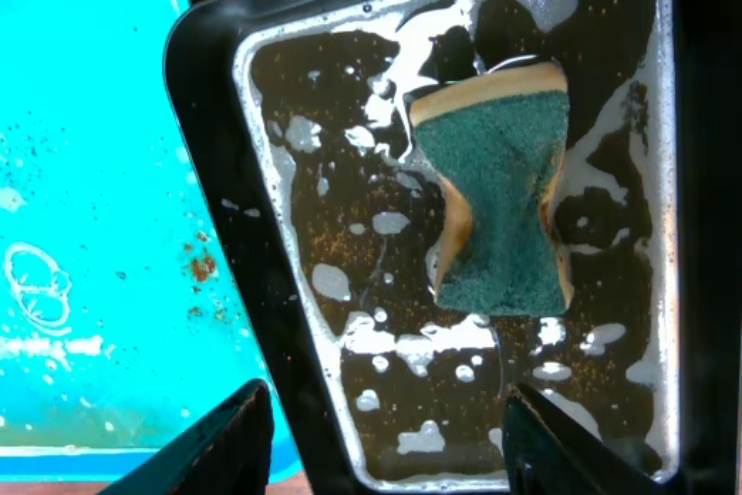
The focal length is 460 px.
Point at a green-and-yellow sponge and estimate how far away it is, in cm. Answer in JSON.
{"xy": [499, 182], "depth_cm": 16.9}
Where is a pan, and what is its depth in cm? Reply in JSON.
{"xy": [319, 339], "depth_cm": 23.7}
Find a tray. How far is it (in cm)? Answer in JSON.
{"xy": [49, 197], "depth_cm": 23.8}
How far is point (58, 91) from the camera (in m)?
0.21
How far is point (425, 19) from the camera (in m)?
0.18
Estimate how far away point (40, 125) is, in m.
0.22
